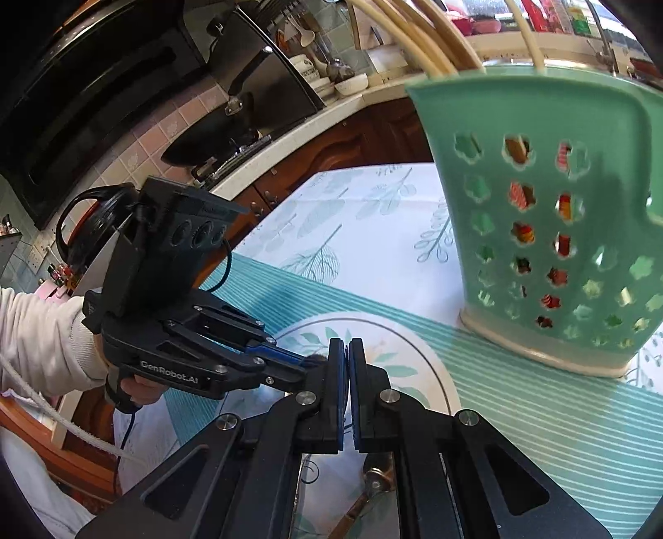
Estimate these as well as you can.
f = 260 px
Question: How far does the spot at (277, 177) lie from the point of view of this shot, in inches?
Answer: 21.3

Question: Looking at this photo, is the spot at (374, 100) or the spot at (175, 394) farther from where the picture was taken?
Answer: spot at (374, 100)

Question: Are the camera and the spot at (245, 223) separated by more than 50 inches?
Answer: no

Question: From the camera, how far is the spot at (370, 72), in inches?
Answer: 25.0

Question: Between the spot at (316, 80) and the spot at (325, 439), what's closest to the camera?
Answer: spot at (325, 439)

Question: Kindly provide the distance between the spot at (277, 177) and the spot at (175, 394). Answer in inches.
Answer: 19.3

